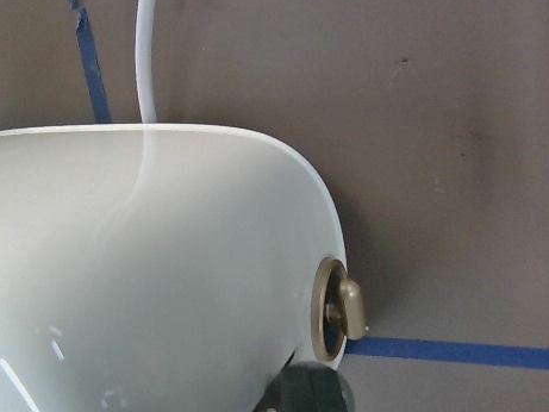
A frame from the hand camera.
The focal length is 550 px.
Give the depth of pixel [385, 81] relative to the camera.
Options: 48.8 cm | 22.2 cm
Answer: 22.2 cm
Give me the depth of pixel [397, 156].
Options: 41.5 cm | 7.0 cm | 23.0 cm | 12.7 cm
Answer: 23.0 cm
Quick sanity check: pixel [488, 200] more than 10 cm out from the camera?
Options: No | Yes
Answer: Yes
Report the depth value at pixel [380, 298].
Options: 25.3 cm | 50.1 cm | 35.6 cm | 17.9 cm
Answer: 25.3 cm
